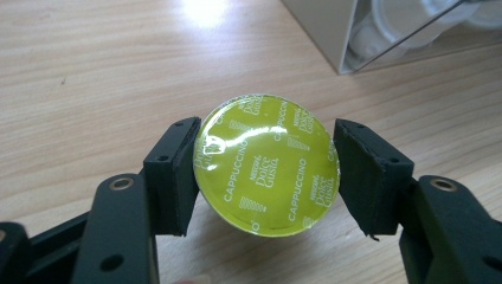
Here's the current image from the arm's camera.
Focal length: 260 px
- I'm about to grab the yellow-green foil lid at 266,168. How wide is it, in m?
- 0.047 m
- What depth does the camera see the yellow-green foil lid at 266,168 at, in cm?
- 8.1 cm
